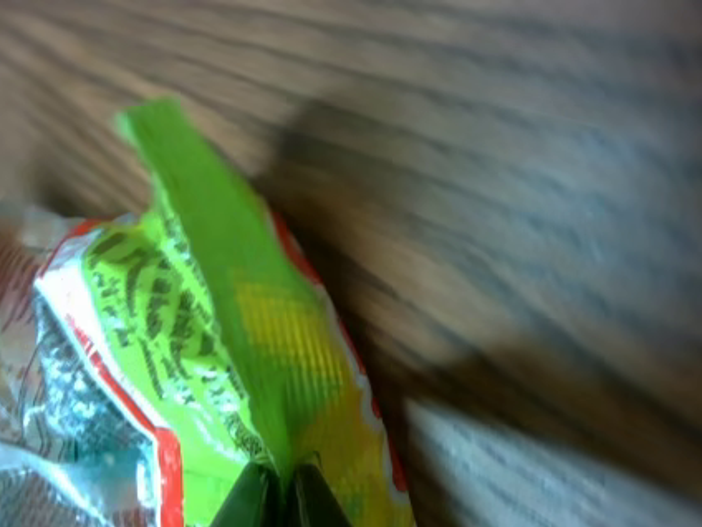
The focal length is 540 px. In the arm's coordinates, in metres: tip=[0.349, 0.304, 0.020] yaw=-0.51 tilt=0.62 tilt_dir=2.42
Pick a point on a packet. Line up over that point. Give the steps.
Packet: at (138, 358)
Where the gripper would land: (359, 421)
Gap right in the image ≈ -0.036 m
Gap up in the image ≈ 0.017 m
Image right, in the arm's axes = (cos(yaw), sin(yaw)) = (cos(-0.51), sin(-0.51)) = (0.873, -0.488)
Image up, in the arm's axes = (-sin(yaw), cos(yaw)) = (0.488, 0.873)
Move = gap right × image right + gap up × image up = -0.036 × (0.873, -0.488) + 0.017 × (0.488, 0.873) = (-0.023, 0.032) m
Goal = tip + move = (0.349, 0.304) + (-0.023, 0.032) = (0.326, 0.336) m
Distance to move = √((-0.023)² + 0.032²) = 0.039 m
Lined up before moving (within 0.02 m)? 0.039 ≥ 0.02, so no
